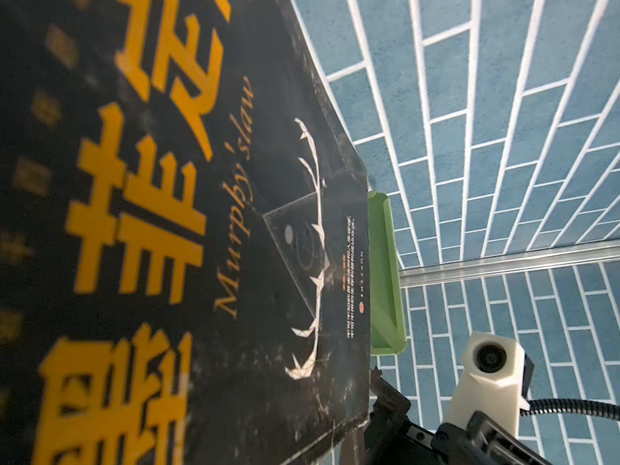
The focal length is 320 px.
> Depth estimate for the spot at pixel (x=433, y=135), please. (in cm)
39.0
> With the spot at pixel (x=359, y=84) as zero, what's the depth of the spot at pixel (x=425, y=319), in cm?
44.2
> Estimate how far from the lens the spot at pixel (x=126, y=1) is. (in cm)
6.5
